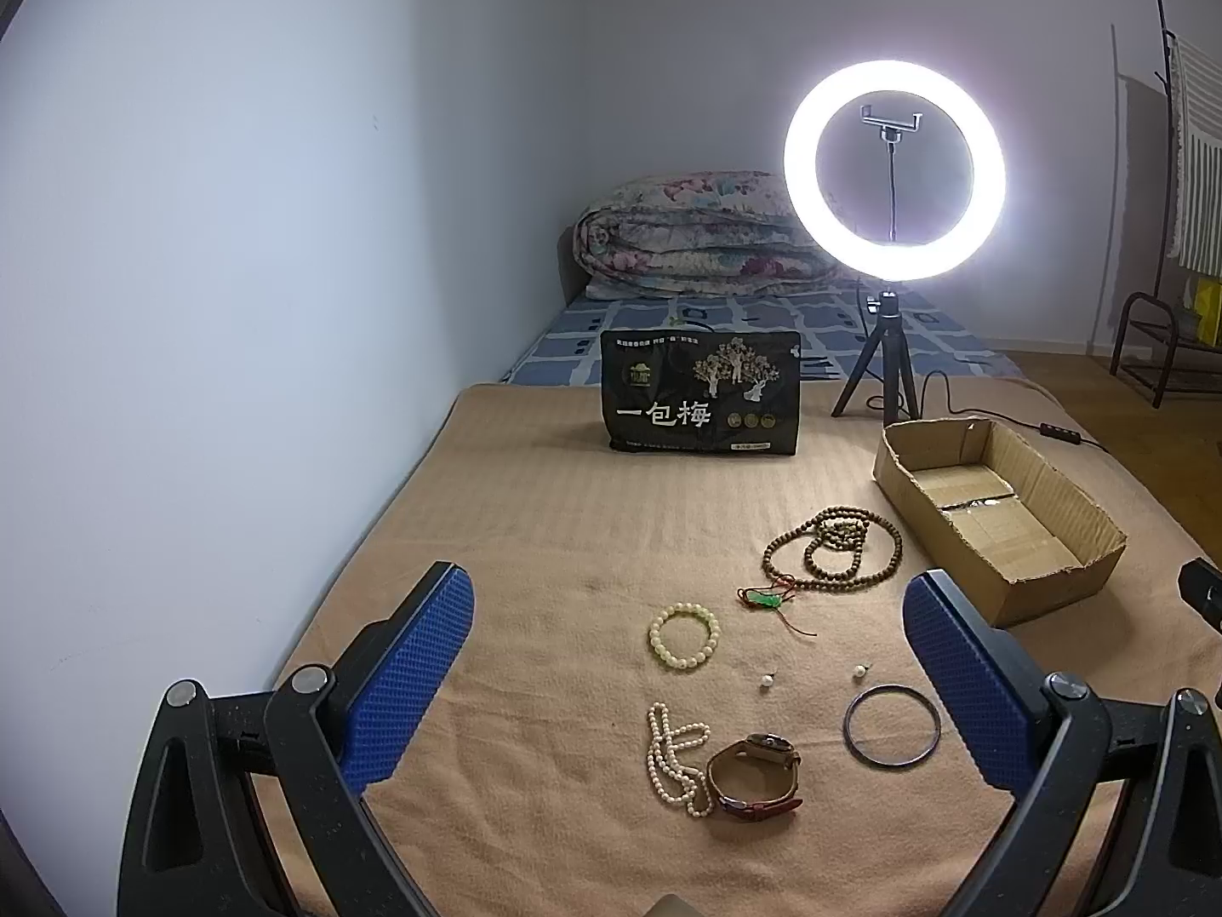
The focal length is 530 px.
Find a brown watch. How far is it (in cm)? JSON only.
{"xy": [753, 776], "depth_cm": 27.8}
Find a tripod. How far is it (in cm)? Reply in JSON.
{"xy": [891, 360], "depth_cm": 60.6}
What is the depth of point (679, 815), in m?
0.256
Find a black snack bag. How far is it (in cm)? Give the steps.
Position in the image: (699, 395)
Edges: (600, 389), (800, 394)
Apparent size = sqrt((800 - 600)^2 + (394 - 389)^2) = 200 px
Real size ≈ 23.6 cm
Distance = focal length * real size / apparent size = 530 * 23.6 / 200 = 62.5 cm
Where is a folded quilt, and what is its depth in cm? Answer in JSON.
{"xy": [699, 237], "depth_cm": 129.5}
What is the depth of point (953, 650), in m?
0.083
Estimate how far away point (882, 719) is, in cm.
30.4
